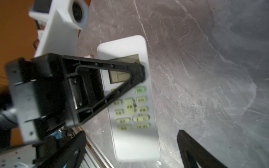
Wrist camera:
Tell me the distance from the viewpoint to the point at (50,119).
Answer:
From the lens, the point at (50,119) is about 3.2 inches away.
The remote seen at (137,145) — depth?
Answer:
From where the picture was taken, the remote seen at (137,145) is about 4.2 inches away.
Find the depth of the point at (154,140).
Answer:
The camera is separated from the point at (154,140) by 4.1 inches.
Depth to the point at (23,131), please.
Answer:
The point at (23,131) has a depth from the camera of 2.9 inches.
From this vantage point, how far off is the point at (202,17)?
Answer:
From where the picture was taken, the point at (202,17) is about 9.8 inches away.
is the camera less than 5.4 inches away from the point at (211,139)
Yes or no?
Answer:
no
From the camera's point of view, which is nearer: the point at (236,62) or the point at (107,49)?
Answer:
Of the two, the point at (236,62) and the point at (107,49), the one nearest the camera is the point at (107,49).
